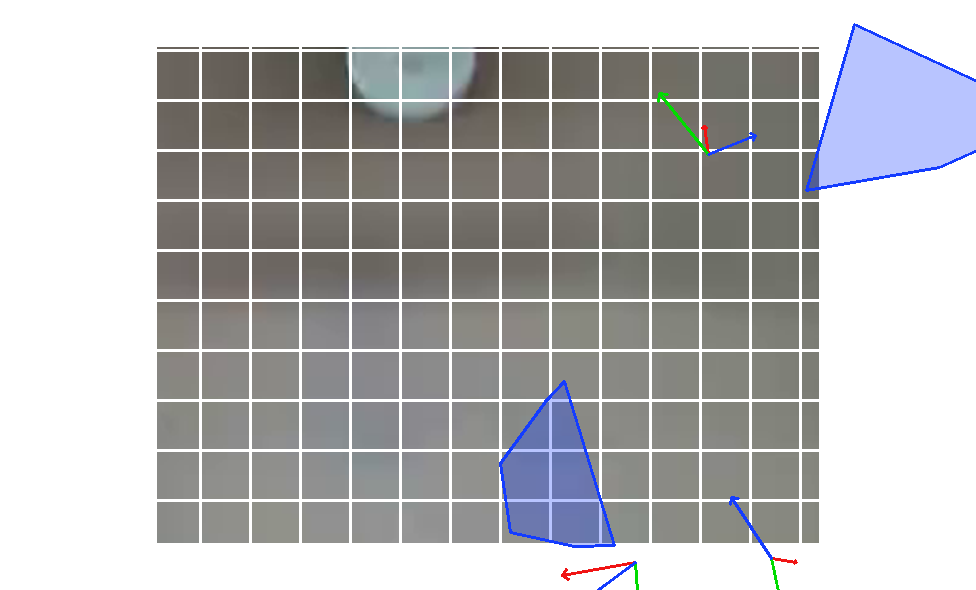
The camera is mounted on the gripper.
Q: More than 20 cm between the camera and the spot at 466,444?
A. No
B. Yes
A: B. Yes
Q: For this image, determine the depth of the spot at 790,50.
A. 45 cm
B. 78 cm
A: A. 45 cm
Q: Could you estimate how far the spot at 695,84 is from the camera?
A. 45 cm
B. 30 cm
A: A. 45 cm
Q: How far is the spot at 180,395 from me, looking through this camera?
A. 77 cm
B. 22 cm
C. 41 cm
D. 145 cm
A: C. 41 cm
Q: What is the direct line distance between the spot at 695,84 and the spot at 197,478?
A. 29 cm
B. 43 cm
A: A. 29 cm
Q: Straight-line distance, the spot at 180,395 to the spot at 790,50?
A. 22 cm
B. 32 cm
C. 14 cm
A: B. 32 cm
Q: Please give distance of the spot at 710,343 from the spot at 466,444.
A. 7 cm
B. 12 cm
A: B. 12 cm
